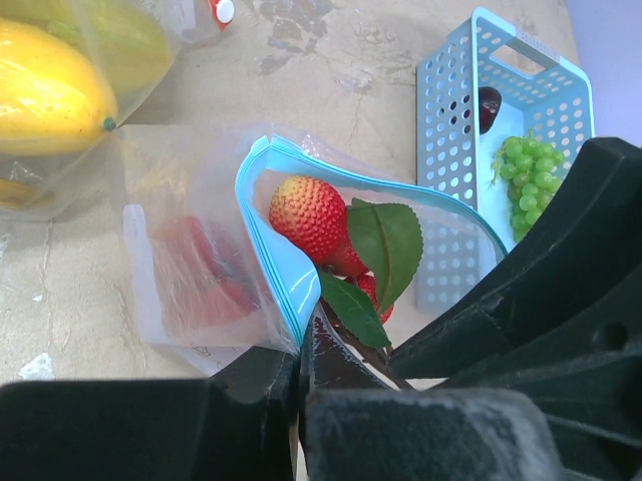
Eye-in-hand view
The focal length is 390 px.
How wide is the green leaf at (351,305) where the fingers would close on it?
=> 1.7 centimeters
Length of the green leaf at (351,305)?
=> 4.4 centimeters
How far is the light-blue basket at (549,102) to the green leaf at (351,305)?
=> 46.0 centimeters
